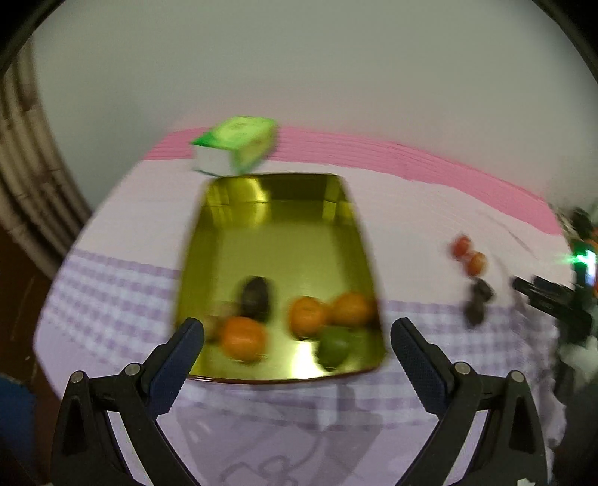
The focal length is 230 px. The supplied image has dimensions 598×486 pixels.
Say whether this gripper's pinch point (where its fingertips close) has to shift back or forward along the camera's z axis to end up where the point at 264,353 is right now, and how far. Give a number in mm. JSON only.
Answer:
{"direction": "forward", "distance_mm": 69}

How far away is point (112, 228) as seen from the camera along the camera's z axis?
0.931 ft

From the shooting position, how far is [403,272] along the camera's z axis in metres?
0.260

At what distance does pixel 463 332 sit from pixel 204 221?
0.338 meters

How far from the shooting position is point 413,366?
80mm

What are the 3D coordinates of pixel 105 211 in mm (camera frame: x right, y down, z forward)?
(-350, -78, 307)

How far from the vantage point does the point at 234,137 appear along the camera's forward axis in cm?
31.7

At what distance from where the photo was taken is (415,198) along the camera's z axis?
0.345 metres

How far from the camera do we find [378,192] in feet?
1.136

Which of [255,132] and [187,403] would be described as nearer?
[187,403]

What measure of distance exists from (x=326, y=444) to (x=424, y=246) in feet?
0.881

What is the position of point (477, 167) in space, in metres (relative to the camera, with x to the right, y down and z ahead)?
(0.473, -0.229, 0.440)

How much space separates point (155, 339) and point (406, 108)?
23.28 inches

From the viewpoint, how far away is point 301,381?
14.7cm

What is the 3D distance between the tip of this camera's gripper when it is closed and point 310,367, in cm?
9.4

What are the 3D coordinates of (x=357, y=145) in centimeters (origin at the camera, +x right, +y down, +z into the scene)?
(12.5, -22.8, 43.5)

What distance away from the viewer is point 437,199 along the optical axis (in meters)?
0.348

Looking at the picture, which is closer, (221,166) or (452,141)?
(221,166)

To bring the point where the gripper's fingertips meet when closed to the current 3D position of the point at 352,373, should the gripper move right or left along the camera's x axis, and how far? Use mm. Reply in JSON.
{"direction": "right", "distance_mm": 41}

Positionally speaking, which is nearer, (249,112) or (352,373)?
(352,373)

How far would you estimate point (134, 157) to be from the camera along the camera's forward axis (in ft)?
1.826

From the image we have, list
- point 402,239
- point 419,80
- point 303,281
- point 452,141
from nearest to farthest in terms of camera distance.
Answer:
1. point 303,281
2. point 402,239
3. point 419,80
4. point 452,141

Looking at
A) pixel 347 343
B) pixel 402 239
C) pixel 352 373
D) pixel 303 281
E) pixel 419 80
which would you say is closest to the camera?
pixel 352 373

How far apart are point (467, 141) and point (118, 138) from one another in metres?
0.989

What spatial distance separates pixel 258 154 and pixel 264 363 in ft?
1.067

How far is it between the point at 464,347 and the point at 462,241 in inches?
5.68

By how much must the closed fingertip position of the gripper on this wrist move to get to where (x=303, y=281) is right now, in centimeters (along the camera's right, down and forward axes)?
(0.7, -0.5, 11.7)
